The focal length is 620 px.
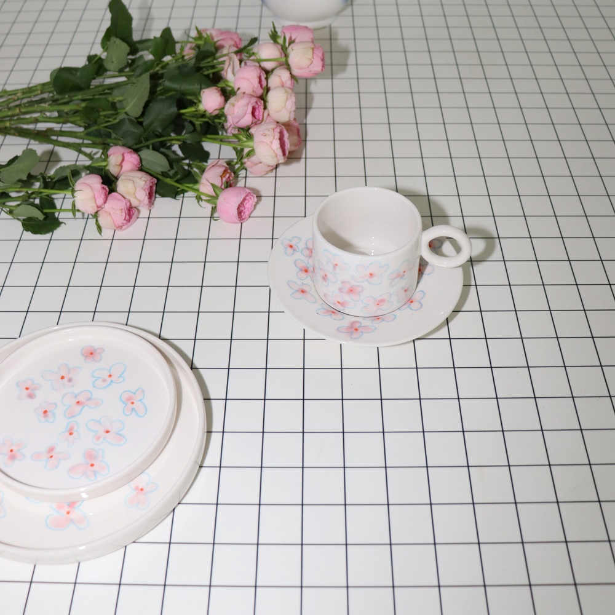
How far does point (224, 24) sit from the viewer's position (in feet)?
3.86

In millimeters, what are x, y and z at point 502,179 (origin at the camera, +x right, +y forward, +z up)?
(286, 909, 187)

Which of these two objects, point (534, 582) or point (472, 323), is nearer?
point (534, 582)

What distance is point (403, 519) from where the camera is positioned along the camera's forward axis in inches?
23.5

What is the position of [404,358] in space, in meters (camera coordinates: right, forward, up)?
(0.11, 0.71, -0.06)

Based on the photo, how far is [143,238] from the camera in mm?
838

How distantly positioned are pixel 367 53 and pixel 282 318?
24.5 inches

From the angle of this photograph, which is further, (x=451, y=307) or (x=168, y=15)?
(x=168, y=15)

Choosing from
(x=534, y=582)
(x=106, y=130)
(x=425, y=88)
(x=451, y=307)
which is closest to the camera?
(x=534, y=582)

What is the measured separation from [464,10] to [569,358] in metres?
0.83

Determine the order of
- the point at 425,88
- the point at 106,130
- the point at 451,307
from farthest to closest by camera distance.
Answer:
the point at 425,88, the point at 106,130, the point at 451,307

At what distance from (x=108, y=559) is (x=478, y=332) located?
1.53ft

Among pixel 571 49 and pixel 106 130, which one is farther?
pixel 571 49

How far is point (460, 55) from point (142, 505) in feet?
3.12

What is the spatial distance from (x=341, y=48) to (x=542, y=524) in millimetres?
882

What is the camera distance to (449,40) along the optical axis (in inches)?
45.5

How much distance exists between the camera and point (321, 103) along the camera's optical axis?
1.03 meters

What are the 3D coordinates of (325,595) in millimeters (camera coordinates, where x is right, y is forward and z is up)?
(16, 557, -258)

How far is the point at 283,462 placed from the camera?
63 cm

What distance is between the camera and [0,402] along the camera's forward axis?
24.7 inches

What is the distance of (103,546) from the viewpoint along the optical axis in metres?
0.55

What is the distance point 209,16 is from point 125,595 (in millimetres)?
1044

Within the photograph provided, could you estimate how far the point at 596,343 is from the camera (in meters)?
0.73
